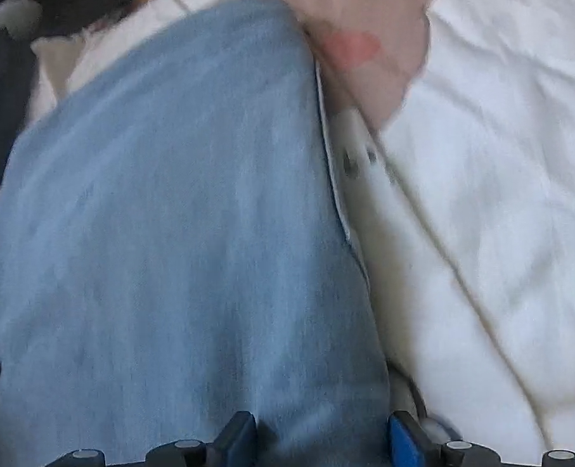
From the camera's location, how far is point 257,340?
0.17 m

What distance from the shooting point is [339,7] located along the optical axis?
0.28 m

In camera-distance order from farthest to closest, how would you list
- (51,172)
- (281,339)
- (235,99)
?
(51,172)
(235,99)
(281,339)

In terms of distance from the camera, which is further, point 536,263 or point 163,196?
point 163,196

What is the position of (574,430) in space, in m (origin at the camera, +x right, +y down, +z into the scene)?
(0.100, 0.065, 0.129)

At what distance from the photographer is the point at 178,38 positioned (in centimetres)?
25.6

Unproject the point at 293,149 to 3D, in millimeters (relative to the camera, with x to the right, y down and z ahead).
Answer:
(2, -36, 195)

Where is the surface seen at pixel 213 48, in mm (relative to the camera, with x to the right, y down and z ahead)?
(-41, -103, 241)

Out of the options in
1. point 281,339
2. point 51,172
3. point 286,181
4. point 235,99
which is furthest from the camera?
point 51,172

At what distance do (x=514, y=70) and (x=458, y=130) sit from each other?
0.151ft

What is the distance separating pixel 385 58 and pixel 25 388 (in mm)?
257

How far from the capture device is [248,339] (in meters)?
0.17

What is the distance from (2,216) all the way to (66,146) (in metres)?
0.07

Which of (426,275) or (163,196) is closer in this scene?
(426,275)

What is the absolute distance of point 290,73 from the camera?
0.22 metres

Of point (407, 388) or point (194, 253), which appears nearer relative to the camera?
point (407, 388)

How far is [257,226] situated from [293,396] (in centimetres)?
7.1

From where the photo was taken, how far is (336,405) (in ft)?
0.43

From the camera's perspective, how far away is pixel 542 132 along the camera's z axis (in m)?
0.18

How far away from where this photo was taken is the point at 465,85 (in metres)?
0.21

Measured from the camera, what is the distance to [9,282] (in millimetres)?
248

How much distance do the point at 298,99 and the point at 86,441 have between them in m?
0.17
